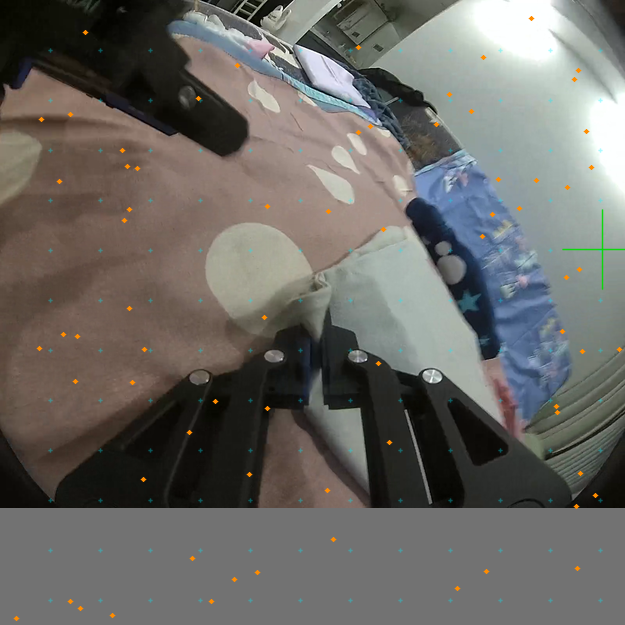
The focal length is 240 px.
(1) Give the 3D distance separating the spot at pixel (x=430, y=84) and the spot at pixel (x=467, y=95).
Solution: They're about 10.3 inches apart.
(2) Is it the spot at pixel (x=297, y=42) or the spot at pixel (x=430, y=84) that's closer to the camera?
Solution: Pretty sure it's the spot at pixel (x=430, y=84).
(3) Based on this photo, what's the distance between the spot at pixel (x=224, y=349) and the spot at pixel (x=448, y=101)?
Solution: Just about 64.3 inches.
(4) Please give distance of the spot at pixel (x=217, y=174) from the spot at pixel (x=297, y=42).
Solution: The distance is about 117.7 inches.
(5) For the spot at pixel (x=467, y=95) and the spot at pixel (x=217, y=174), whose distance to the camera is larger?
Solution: The spot at pixel (x=467, y=95), it's more distant.
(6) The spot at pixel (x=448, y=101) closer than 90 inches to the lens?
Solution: yes
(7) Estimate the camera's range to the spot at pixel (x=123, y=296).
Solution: Around 2.7 inches.
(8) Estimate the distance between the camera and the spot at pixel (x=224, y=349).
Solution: Close to 3.5 inches.
